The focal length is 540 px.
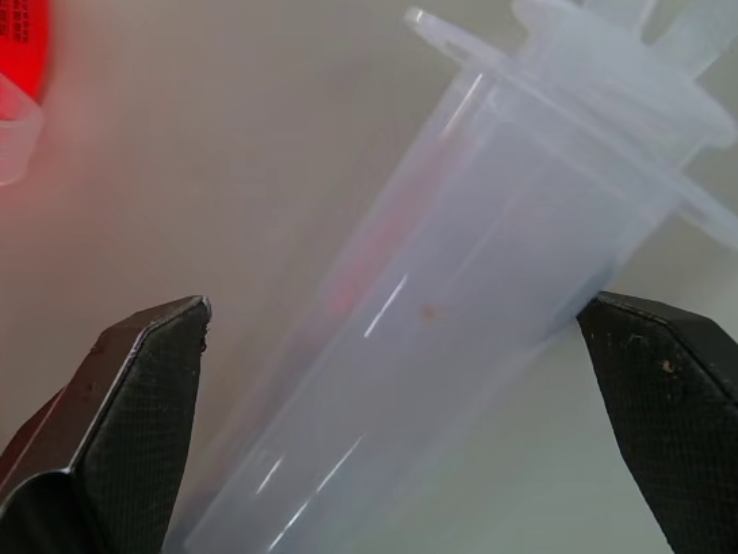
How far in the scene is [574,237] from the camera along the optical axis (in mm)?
89

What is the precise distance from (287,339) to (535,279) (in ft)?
0.161

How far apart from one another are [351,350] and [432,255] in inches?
0.95

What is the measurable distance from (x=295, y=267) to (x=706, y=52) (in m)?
0.077

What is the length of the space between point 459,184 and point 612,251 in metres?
0.028

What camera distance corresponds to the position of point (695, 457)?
2.76 inches

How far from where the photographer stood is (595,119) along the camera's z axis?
3.41 inches

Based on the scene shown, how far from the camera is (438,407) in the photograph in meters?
0.099

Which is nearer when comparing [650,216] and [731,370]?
[731,370]

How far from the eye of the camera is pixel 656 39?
8.5cm

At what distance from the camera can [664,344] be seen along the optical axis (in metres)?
0.076

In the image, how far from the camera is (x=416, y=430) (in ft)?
0.330

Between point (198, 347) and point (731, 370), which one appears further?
point (198, 347)

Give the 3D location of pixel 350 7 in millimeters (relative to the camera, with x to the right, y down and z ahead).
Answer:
(-3, -49, 97)

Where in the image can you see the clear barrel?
(461, 316)

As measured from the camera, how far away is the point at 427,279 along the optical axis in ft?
0.323

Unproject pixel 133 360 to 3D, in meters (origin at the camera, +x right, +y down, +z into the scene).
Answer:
(-0.031, 0.011, 0.068)
